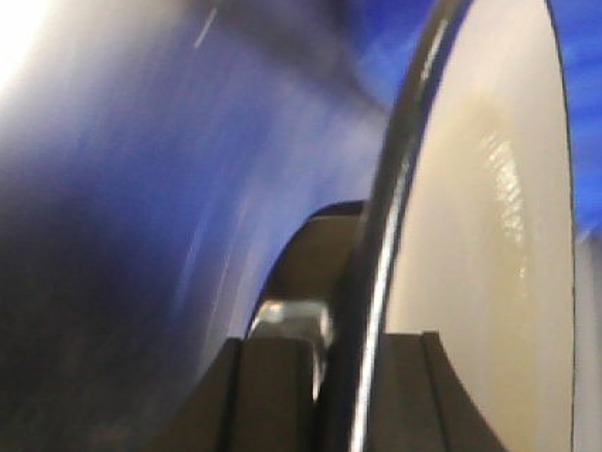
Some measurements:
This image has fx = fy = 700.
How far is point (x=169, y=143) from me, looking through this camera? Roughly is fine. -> The depth is 32 cm.
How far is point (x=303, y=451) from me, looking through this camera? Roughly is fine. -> The depth is 9 cm.
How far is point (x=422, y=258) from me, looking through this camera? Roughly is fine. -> The depth is 19 cm.
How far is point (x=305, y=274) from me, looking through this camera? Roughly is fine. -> The depth is 12 cm.
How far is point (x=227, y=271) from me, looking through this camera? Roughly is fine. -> The depth is 34 cm.
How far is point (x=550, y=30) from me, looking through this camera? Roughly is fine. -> The depth is 20 cm.
